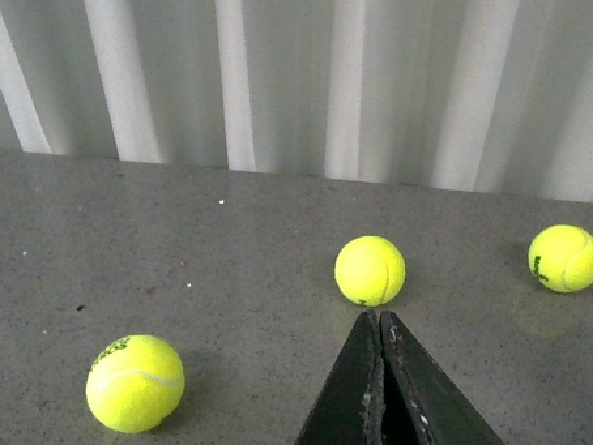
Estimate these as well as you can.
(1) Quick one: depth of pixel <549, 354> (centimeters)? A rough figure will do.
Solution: 46
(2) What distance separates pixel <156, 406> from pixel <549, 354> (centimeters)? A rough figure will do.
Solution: 34
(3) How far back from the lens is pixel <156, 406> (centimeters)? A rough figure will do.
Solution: 37
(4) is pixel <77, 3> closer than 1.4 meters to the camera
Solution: Yes
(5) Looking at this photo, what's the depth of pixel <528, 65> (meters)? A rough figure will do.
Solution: 0.59
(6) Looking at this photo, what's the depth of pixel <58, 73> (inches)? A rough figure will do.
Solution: 28
